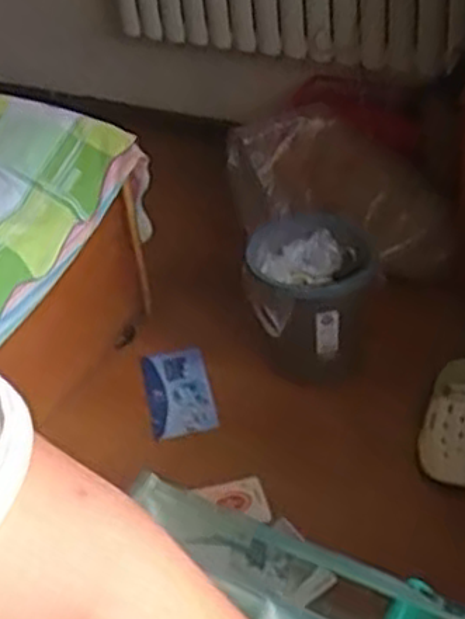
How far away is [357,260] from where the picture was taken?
1671 millimetres

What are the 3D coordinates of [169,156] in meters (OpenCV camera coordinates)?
(-0.143, -0.346, 1.990)

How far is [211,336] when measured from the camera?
187.0 cm

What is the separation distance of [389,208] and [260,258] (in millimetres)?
396

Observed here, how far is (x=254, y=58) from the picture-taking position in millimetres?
2146

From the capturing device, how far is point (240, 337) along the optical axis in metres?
1.853

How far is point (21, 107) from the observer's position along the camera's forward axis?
1.621m

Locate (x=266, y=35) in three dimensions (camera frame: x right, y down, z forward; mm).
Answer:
(78, -638, 2020)

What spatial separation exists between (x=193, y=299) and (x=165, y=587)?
1632 mm

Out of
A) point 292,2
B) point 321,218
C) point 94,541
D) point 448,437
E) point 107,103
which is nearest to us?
point 94,541

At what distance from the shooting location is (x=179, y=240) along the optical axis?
74.81 inches

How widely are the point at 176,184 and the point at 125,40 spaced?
509mm

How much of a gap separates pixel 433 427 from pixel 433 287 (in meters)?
0.422

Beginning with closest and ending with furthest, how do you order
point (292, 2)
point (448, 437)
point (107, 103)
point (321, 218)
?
point (448, 437)
point (321, 218)
point (292, 2)
point (107, 103)

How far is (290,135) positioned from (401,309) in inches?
18.94

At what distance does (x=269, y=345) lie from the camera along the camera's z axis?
184.1 cm

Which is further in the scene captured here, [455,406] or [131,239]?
[131,239]

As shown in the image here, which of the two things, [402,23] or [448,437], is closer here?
[448,437]

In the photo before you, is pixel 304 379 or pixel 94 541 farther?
pixel 304 379

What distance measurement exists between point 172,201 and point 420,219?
543 mm

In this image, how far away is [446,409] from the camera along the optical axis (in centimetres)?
154.8

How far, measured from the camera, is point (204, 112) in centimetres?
225.7

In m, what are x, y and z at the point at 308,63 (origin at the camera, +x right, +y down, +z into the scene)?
(0.181, -0.587, 2.076)
